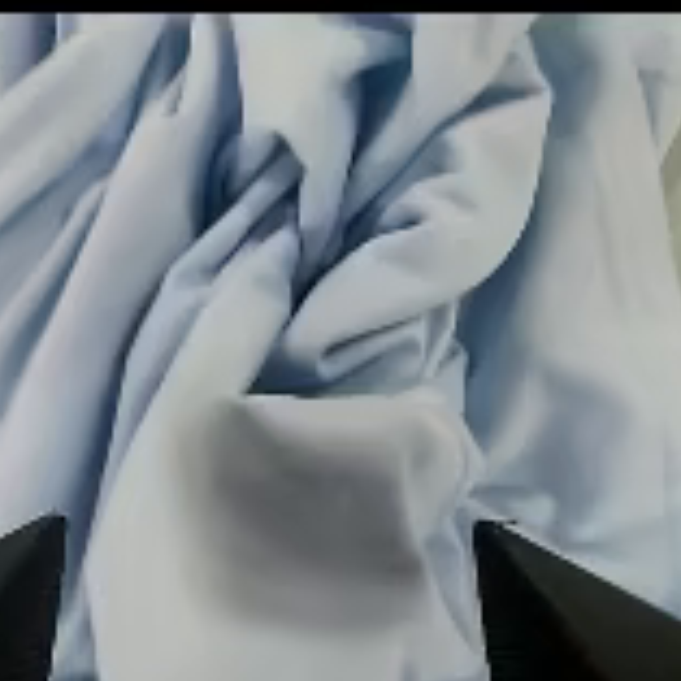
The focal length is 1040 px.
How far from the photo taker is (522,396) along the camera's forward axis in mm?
276

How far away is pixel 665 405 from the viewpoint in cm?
27.1

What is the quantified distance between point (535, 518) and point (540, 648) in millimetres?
174

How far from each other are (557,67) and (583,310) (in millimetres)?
69

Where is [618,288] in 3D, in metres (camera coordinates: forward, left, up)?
(0.282, -0.073, 0.014)

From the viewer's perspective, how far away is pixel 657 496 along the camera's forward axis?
26.6cm

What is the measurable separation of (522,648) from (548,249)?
7.48 inches

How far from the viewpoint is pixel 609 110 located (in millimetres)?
291

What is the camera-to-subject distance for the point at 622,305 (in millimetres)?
281

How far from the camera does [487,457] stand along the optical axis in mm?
273

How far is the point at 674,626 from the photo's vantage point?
92 mm

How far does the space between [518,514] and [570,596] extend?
17.4cm

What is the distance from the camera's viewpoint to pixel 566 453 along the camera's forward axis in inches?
10.72

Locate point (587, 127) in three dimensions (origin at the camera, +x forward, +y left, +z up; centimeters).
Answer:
(29.0, -6.7, 5.8)

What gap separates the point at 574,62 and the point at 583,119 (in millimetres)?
16

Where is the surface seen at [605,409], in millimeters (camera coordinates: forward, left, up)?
(269, -67, -18)

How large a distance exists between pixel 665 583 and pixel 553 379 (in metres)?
0.058

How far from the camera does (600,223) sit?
28.5 cm
